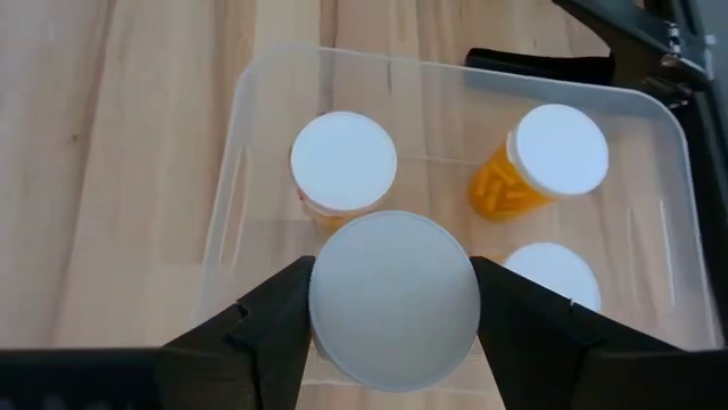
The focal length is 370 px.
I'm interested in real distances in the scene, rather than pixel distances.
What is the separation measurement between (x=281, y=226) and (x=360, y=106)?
9.3 cm

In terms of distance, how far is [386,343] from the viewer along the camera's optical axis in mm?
90

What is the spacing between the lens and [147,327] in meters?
0.20

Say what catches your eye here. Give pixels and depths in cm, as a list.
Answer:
- round white cap (393,298): 9.3 cm

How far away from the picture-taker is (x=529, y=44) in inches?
10.56

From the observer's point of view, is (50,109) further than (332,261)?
Yes

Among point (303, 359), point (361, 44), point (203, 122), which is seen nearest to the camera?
point (303, 359)

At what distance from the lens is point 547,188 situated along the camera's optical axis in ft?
0.55

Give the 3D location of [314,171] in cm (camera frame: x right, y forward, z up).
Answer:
(-2.1, 15.7, 1.5)

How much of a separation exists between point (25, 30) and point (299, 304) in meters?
0.29

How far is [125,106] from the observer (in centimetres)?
23.1

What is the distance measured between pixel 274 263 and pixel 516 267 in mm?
130

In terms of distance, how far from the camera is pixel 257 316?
6.9 centimetres

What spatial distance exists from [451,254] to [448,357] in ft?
0.08

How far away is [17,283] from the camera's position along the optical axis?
0.661 feet

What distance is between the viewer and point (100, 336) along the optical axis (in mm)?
198

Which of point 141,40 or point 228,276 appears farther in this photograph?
point 141,40

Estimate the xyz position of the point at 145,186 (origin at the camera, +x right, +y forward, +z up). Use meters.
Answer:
(-0.130, 0.220, 0.013)
